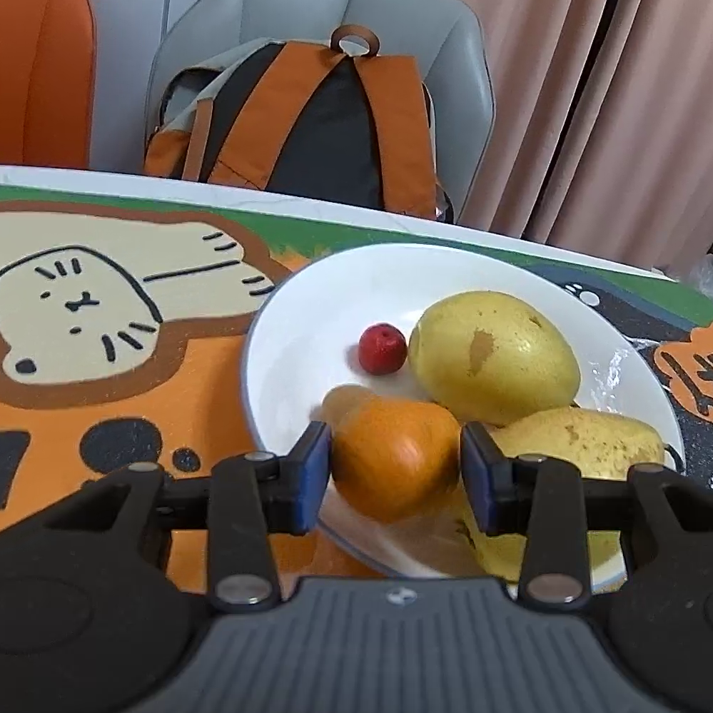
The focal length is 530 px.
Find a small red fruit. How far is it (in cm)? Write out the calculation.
Pixel: (382, 348)
Opposite edges: (382, 323), (382, 375)
Span in the image = 375 - 323 = 52 px
True span: about 2.5 cm
Distance = focal length * true span / span in the image = 530 * 2.5 / 52 = 25.5 cm
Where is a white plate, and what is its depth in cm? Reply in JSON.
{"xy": [299, 351], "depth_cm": 23.3}
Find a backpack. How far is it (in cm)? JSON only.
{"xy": [307, 119], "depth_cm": 58.5}
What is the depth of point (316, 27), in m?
0.67
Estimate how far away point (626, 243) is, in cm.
175.5
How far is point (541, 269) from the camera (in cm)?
39.9
